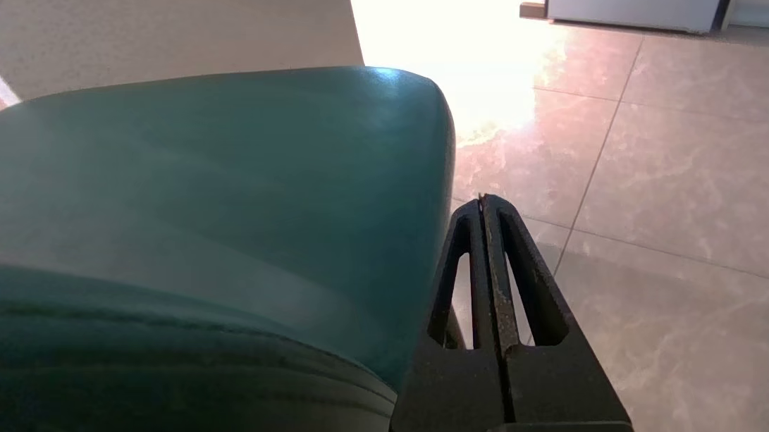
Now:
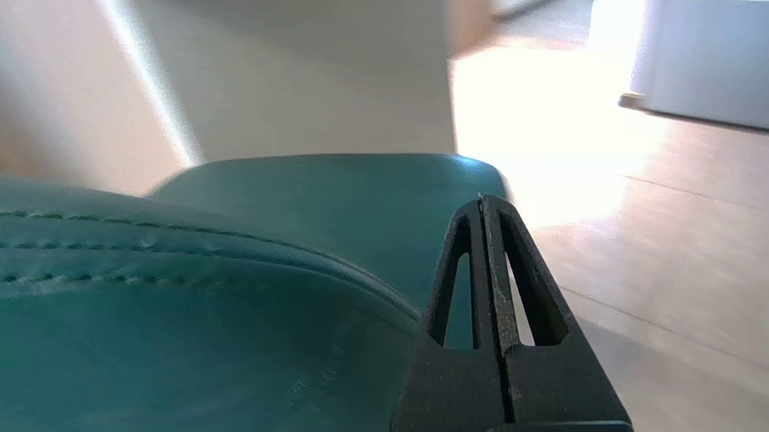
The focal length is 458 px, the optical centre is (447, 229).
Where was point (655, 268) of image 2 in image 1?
[577, 177]
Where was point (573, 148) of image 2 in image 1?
[485, 65]
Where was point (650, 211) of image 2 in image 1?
[567, 121]
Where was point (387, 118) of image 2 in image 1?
[271, 33]
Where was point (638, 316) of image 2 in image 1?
[565, 225]
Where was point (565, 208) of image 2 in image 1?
[484, 127]
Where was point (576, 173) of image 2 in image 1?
[491, 90]
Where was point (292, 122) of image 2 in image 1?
[145, 38]
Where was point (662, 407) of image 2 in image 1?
[596, 307]
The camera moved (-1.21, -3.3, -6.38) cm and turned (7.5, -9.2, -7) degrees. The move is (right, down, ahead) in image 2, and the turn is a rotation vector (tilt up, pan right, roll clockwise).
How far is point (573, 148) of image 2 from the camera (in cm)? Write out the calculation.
Same point in image 1: (485, 65)
Lens distortion: small
Corrected for the turn = (485, 65) rotated by (-7.5, 9.2, 7) degrees = (574, 136)
Disparity in y = 136 - 148 = -12 px
Pixels from centre = 136 - 229 = -93 px
Depth = (focal length * move down - pixels from centre * move ahead) / disparity = (458 * (-3.3) - (-93) * (-6.38)) / (-12) = (-1511.4 - 593.34) / (-12) = -2104.74 / (-12) = 175.4 cm
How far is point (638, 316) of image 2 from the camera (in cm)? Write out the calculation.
Same point in image 1: (565, 225)
Lens distortion: small
Corrected for the turn = (565, 225) rotated by (-7.5, 9.2, 7) degrees = (645, 307)
Disparity in y = 307 - 316 = -9 px, too small to triangulate
Depth by eye ~ 106.9 cm
